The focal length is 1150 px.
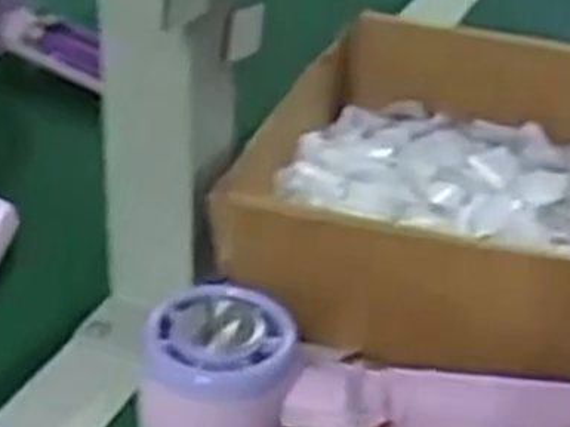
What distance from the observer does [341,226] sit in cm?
45.1

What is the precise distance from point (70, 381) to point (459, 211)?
0.640 ft

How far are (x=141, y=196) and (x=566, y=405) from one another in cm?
19.3

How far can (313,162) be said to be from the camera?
1.832 ft

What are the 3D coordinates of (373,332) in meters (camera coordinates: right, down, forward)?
(0.036, 0.048, 0.474)

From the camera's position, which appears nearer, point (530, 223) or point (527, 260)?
point (527, 260)

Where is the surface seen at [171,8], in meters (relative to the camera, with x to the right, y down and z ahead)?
(-0.042, -0.075, 0.419)

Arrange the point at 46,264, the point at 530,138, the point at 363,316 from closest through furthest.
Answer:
1. the point at 363,316
2. the point at 530,138
3. the point at 46,264

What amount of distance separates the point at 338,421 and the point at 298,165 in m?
0.165

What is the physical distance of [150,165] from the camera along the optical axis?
0.478 meters

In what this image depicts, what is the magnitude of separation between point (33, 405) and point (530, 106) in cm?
31.0

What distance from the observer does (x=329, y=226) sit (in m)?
0.452

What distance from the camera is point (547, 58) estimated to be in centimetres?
59.5

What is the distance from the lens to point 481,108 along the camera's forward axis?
620 mm

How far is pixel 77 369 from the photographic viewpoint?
1.562 feet

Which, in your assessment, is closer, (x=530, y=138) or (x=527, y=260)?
(x=527, y=260)

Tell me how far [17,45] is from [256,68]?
0.427 m

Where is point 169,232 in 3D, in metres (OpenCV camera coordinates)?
(-0.049, 0.008, 0.492)

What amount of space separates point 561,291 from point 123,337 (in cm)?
18.7

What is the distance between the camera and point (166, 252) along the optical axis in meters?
0.499

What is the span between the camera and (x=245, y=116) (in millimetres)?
1189

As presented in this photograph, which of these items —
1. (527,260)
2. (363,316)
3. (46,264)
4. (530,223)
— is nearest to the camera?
(527,260)
